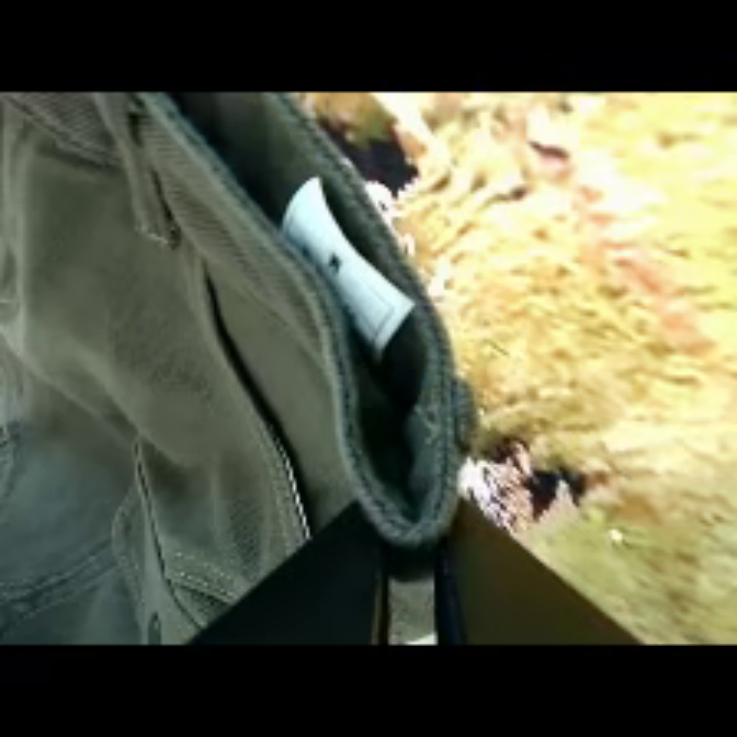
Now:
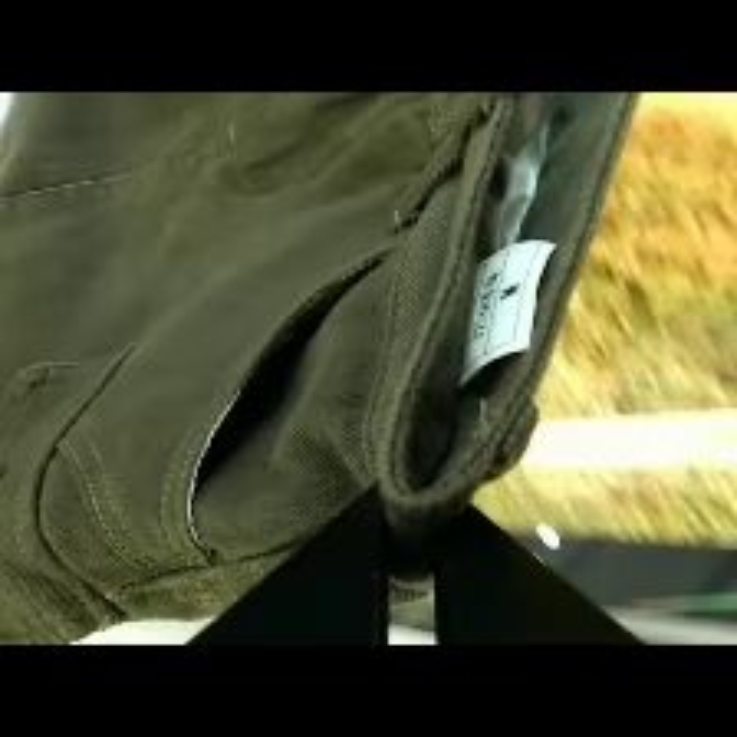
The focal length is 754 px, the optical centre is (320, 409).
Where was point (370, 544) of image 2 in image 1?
on the gripper
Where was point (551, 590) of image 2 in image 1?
on the gripper
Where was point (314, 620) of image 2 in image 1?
on the gripper
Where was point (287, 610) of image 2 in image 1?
on the gripper
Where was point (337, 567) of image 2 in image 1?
on the gripper
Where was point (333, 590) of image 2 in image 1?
on the gripper
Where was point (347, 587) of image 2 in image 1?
on the gripper
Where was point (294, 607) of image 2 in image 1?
on the gripper
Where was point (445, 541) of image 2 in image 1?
on the gripper
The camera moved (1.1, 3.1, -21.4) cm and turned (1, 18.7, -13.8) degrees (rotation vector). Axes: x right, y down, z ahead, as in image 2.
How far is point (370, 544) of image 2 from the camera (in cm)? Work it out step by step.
Match in image 1: it moves with the camera, so can't triangulate
Depth by eye ~ 13.0 cm
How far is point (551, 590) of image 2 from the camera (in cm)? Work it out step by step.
Match in image 1: it moves with the camera, so can't triangulate
Depth by eye ~ 11.3 cm
